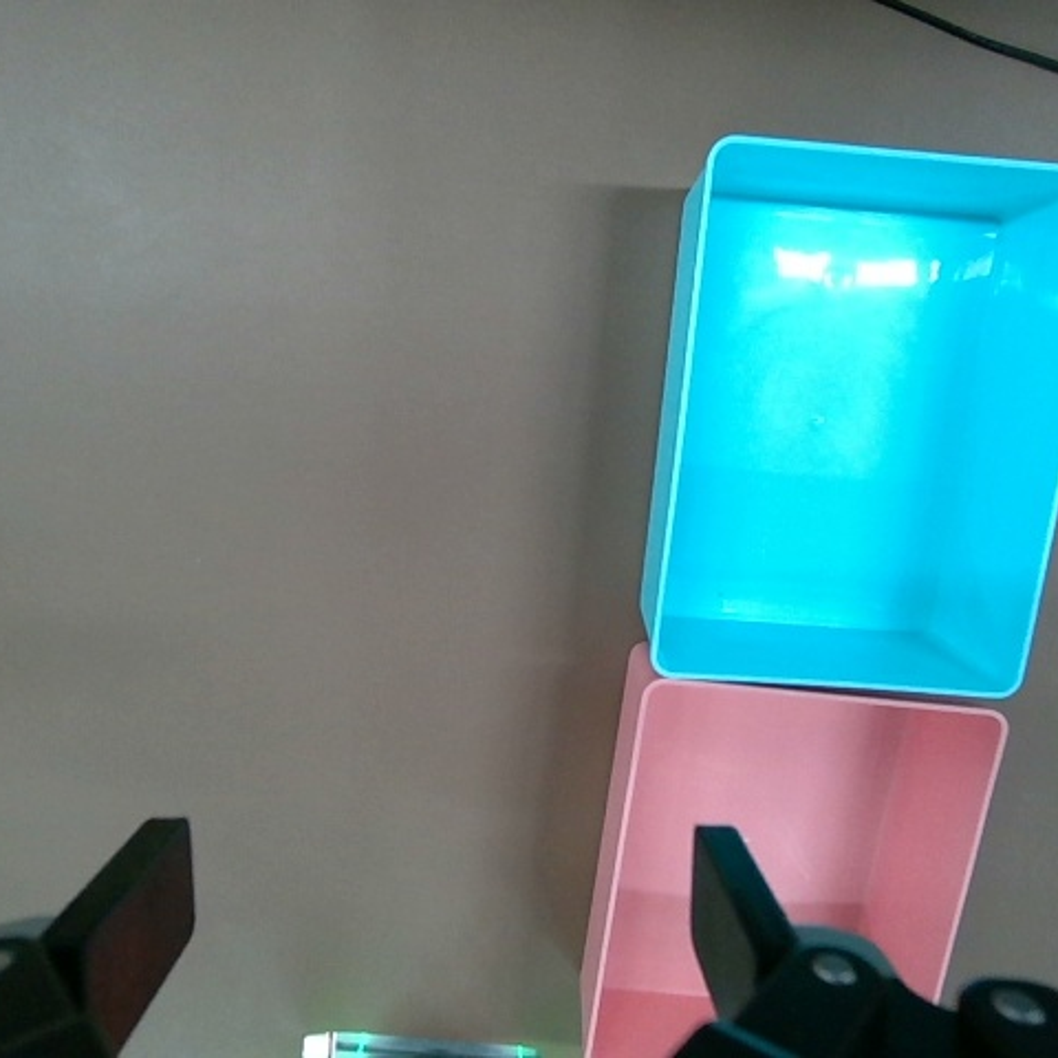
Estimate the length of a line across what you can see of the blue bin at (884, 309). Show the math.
True size: about 32.4 cm
Opposite edges: (851, 685), (909, 153)
Size in the image = sqrt((909 - 851)^2 + (685 - 153)^2) = 535 px
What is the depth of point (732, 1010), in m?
0.117
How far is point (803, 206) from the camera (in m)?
0.576
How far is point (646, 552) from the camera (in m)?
0.599
